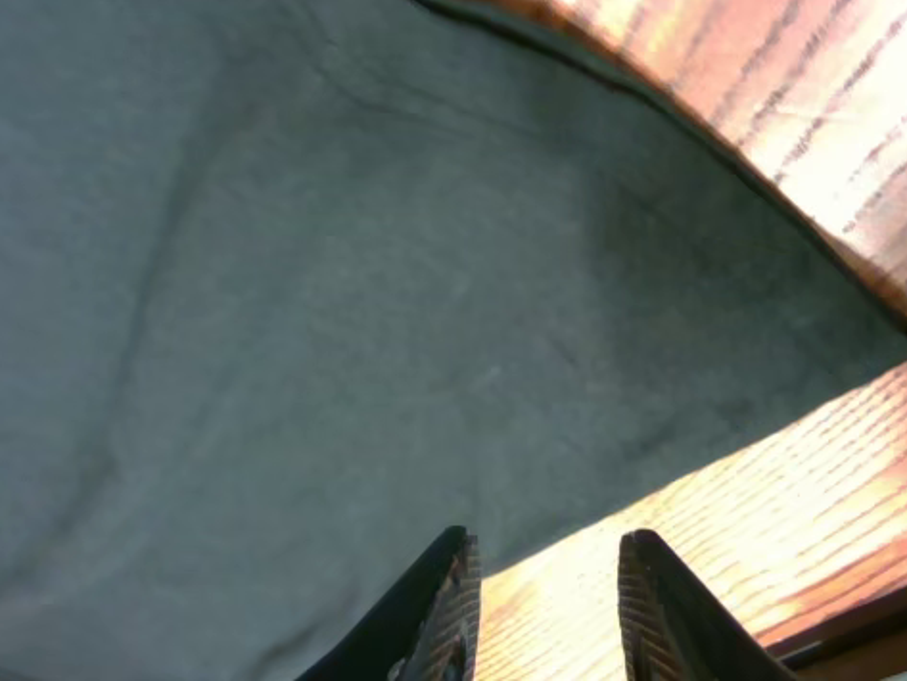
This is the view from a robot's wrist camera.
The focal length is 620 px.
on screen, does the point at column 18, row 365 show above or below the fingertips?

Above

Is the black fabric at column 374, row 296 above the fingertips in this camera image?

Yep

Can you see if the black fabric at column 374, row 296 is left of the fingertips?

Yep

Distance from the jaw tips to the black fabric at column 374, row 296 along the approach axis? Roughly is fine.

Roughly 9 centimeters

